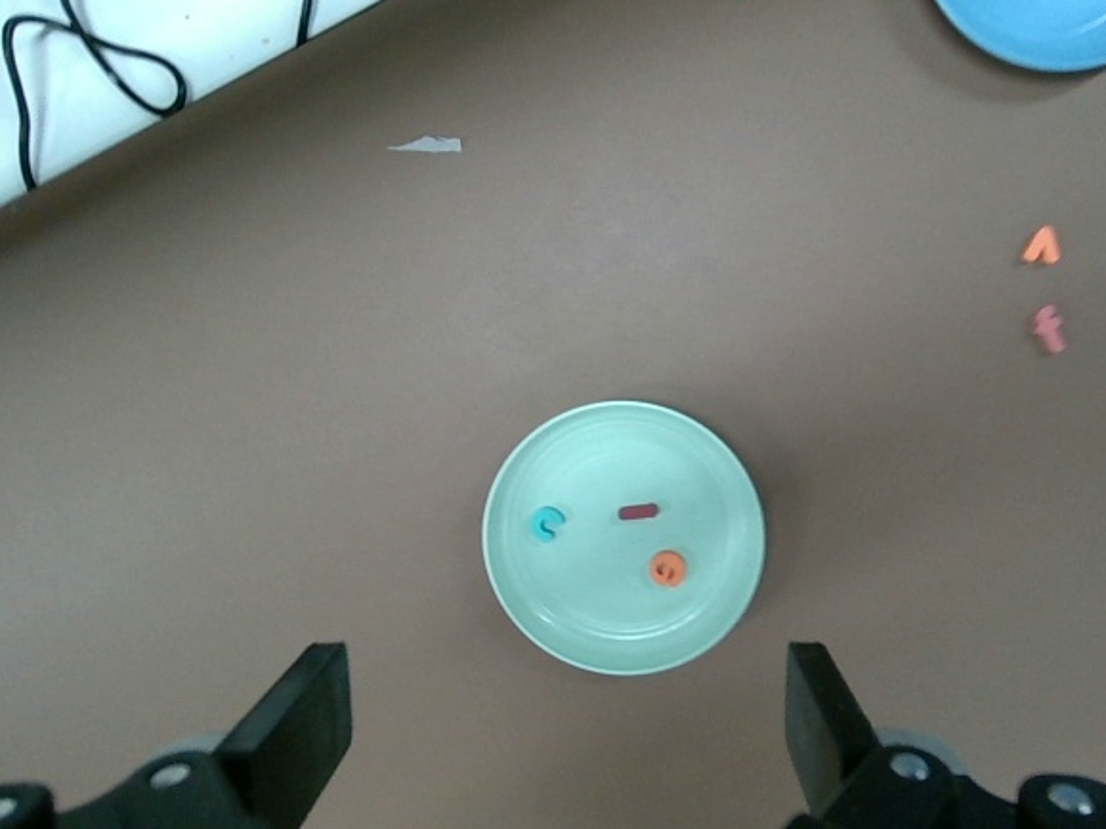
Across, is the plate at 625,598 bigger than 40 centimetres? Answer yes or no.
No
